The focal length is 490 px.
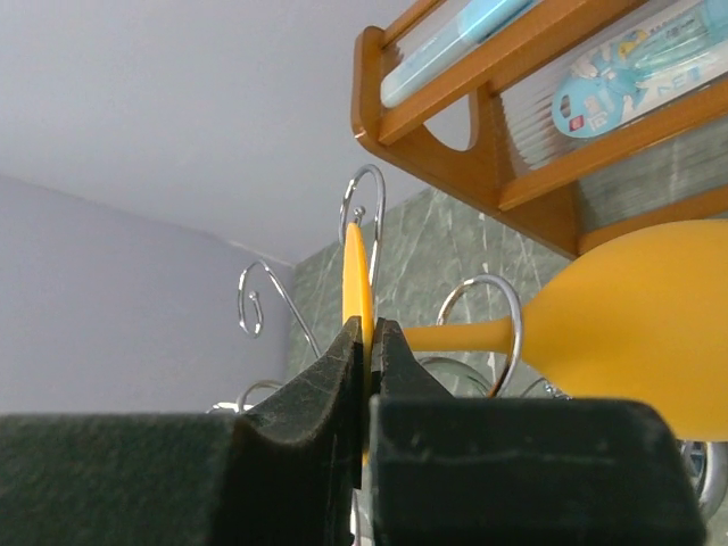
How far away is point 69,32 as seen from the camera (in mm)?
542

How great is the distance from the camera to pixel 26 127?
0.70 meters

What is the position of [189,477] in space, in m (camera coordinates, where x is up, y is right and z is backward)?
(-0.013, -0.011, -0.032)

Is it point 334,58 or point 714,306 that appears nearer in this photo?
point 714,306

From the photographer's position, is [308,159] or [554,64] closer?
[554,64]

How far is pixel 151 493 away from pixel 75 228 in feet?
3.08

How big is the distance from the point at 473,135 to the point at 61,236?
711 millimetres

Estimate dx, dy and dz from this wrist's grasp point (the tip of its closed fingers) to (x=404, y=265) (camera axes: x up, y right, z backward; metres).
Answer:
(0.029, 0.059, -0.606)

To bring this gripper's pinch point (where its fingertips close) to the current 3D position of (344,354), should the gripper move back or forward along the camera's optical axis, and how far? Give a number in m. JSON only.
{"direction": "back", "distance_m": 0.040}

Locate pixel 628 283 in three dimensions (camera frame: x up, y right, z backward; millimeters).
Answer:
(-3, 83, -148)

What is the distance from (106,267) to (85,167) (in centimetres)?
17.0

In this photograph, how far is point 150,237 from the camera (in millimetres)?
916

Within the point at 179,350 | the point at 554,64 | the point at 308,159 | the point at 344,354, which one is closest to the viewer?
the point at 344,354

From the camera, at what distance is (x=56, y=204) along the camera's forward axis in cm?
83.6

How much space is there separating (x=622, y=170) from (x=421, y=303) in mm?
315

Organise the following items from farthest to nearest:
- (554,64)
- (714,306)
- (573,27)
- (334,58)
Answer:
(334,58) → (554,64) → (573,27) → (714,306)

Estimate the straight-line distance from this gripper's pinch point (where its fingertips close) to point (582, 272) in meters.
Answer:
0.07

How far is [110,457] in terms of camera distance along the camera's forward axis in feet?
0.11

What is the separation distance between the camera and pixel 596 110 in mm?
362

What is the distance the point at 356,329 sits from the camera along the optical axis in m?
0.13

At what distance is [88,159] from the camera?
2.494 ft

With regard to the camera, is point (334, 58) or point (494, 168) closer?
point (494, 168)

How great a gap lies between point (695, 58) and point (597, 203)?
0.21 metres

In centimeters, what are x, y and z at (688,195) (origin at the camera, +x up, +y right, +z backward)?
(7.2, 30.1, -43.6)

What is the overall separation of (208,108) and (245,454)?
0.67m

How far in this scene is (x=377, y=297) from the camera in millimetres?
789

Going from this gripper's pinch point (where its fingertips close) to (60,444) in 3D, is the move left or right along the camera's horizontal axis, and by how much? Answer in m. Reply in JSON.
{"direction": "left", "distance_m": 0.024}
